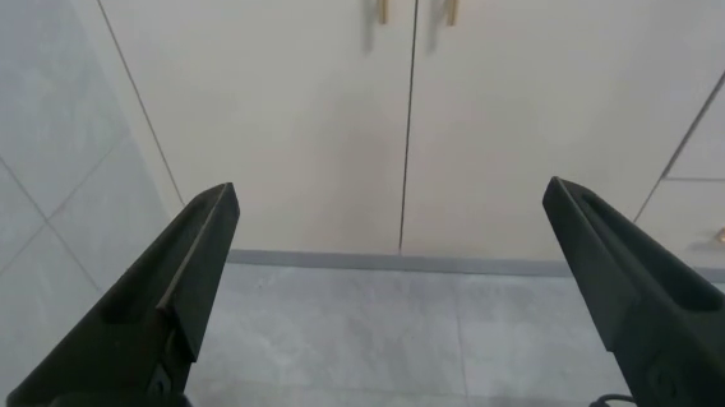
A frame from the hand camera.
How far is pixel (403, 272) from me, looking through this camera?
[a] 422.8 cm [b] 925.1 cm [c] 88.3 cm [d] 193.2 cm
c
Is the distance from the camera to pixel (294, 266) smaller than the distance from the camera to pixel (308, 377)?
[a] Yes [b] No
b
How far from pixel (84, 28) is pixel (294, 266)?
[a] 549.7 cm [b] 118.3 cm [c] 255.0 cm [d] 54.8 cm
d
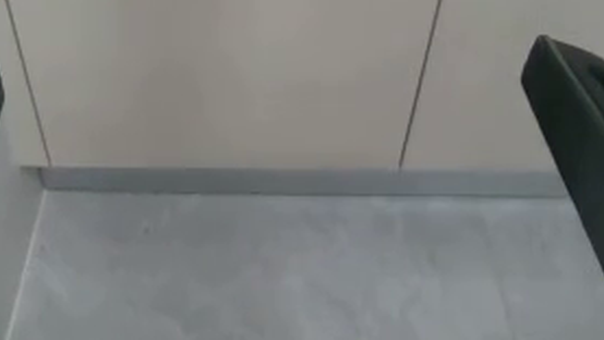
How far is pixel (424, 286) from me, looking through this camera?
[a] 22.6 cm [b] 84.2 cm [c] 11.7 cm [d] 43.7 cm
b
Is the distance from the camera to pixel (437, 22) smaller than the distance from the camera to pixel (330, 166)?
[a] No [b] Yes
b
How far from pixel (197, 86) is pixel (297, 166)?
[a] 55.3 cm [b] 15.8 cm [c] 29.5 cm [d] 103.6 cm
b
